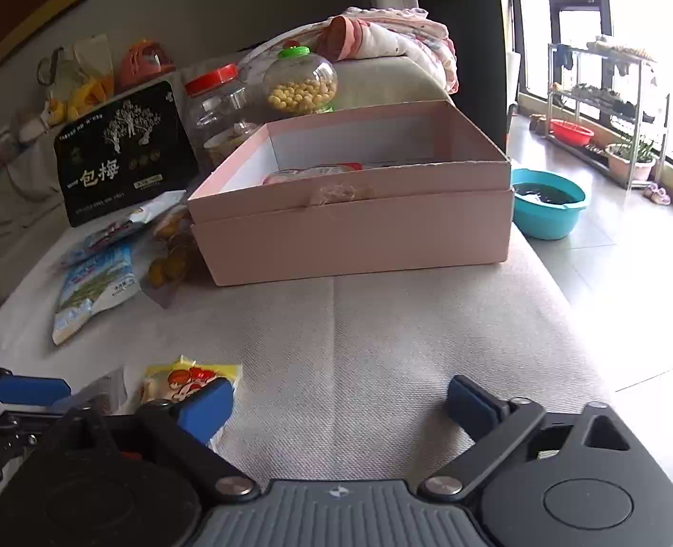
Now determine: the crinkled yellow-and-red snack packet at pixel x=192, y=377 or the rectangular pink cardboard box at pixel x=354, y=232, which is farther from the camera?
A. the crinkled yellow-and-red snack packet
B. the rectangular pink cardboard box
B. the rectangular pink cardboard box
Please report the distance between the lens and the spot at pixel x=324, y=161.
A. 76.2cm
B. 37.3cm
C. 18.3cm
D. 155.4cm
B. 37.3cm
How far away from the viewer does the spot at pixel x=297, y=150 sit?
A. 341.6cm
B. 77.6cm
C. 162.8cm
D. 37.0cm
D. 37.0cm
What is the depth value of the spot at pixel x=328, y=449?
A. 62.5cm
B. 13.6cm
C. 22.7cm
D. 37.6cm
B. 13.6cm
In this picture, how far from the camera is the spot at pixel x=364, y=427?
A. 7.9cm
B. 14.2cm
B. 14.2cm
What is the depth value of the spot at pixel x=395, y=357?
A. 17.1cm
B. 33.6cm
A. 17.1cm
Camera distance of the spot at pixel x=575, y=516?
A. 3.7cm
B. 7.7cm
A. 3.7cm
